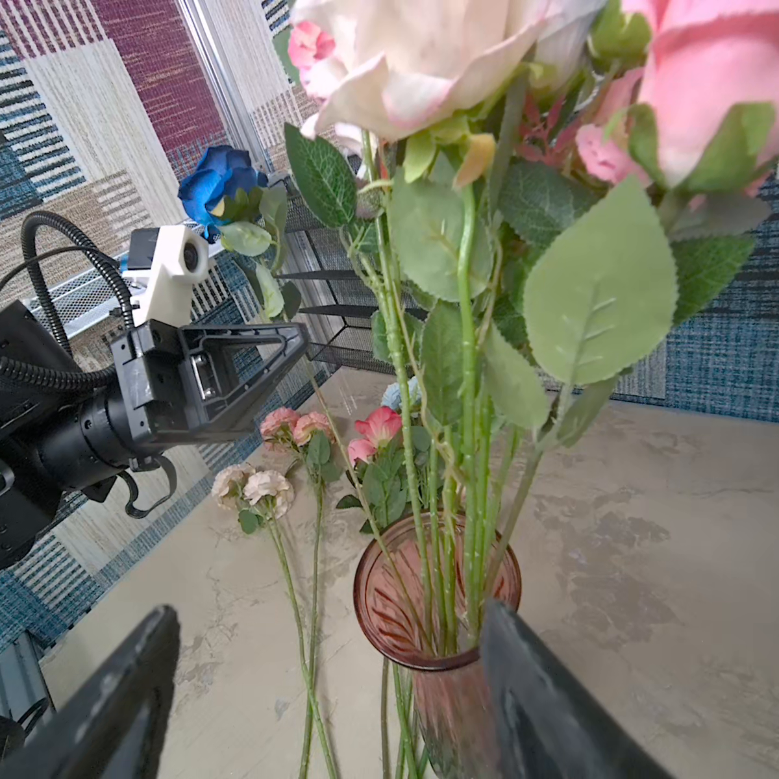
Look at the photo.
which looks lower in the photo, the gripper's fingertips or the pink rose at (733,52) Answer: the gripper's fingertips
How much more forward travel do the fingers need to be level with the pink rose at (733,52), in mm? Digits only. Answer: 66
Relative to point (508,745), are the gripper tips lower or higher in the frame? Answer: higher
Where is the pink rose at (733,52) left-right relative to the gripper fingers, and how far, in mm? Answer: right: 97
